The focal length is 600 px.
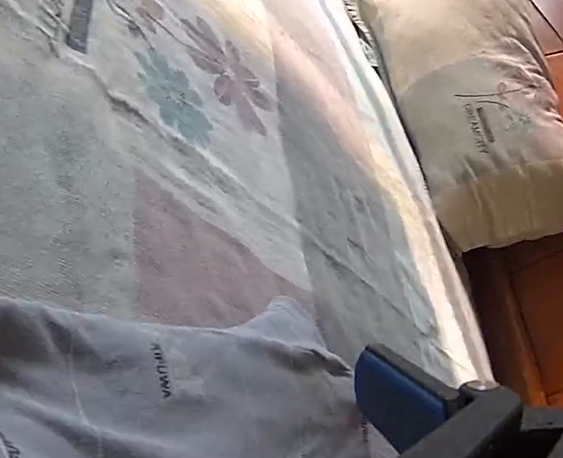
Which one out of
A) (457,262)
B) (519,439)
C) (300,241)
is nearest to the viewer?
(519,439)

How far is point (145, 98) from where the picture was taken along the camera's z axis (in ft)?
1.03

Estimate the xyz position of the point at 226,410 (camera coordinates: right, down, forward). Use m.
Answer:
(-0.020, 0.071, 0.225)

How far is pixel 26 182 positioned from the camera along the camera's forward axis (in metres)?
0.20

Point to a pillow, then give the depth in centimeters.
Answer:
(478,101), 106.7 centimeters

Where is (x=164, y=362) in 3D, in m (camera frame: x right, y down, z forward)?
(-0.041, 0.049, 0.209)

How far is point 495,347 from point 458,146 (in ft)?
1.23

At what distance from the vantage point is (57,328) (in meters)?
0.17

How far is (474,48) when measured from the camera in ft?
3.64

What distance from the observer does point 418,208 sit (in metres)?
0.92

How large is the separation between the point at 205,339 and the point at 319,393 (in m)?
0.09

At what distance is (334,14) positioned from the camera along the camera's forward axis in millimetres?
1126

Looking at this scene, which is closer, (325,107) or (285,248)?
(285,248)

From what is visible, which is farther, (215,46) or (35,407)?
(215,46)

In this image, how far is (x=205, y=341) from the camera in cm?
24.1

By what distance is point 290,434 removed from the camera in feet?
0.88

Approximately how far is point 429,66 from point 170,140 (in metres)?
0.94

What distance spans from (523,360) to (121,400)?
3.229 feet
